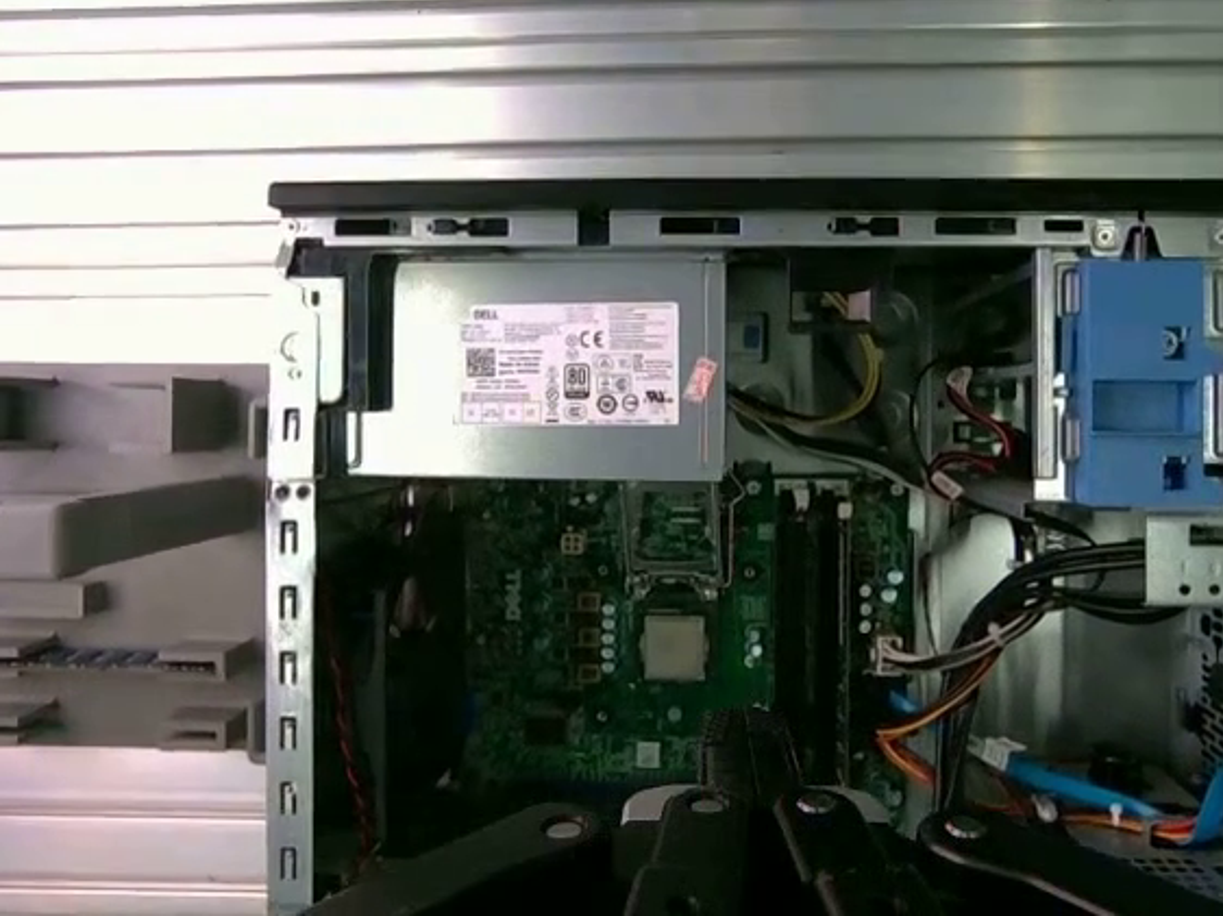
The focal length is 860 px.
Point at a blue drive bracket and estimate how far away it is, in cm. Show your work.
Pixel: (1139, 360)
Endpoints: (1142, 261), (1146, 507)
Size in the image = sqrt((1146 - 1142)**2 + (507 - 261)**2) = 246 px
Actual size ~ 8.1 cm
Depth = focal length * actual size / size in the image = 860 * 8.1 / 246 = 28.3 cm
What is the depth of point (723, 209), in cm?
28.9
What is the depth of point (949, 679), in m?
0.388
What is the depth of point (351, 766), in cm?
29.8
